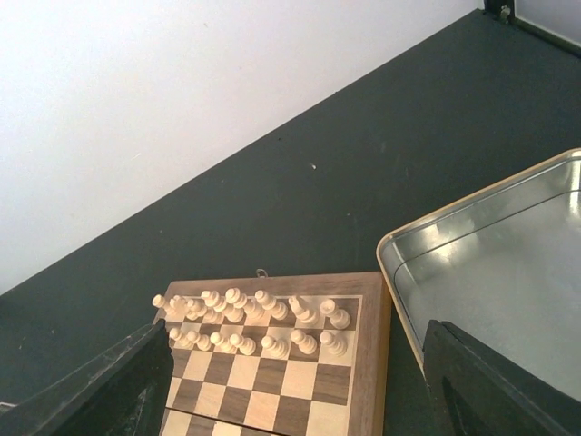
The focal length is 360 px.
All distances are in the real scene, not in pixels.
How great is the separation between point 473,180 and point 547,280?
12.2cm

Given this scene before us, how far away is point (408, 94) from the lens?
491mm

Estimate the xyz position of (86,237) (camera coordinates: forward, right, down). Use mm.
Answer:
(756, -429, 39)

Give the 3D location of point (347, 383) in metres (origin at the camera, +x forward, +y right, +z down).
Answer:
(0.280, 0.048, 0.130)

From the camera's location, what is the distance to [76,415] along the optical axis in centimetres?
5.6

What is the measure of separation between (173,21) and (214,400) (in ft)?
1.611

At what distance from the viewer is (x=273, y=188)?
0.518 metres

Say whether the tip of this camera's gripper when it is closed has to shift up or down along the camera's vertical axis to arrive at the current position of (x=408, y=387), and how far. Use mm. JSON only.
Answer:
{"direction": "down", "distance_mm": 100}

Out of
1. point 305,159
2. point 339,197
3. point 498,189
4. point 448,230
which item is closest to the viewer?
point 498,189

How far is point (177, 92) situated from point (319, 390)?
489mm

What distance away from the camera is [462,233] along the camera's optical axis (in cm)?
31.9

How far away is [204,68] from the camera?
0.551 meters

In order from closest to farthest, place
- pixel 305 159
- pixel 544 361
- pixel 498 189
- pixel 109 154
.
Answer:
pixel 544 361 → pixel 498 189 → pixel 305 159 → pixel 109 154

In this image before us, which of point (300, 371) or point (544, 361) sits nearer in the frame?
point (544, 361)

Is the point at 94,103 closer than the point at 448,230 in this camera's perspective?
No

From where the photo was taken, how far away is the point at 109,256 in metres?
0.654

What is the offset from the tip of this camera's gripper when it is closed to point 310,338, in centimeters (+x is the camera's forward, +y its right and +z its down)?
(21.4, 1.7, 7.1)

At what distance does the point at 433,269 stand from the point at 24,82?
620 millimetres

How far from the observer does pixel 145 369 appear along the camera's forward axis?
0.262 ft

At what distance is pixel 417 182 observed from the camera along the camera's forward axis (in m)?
0.392

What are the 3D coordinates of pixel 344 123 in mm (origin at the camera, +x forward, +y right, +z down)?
(523, 85, -140)

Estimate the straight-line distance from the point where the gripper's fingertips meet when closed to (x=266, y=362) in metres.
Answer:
0.253

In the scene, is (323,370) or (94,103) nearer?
(323,370)

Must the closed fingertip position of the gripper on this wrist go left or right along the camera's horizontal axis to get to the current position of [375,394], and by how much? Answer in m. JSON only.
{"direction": "right", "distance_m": 0.064}

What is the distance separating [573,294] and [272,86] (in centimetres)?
48.8

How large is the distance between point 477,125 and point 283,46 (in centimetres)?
31.0

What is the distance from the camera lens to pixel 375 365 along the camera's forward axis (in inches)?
10.93
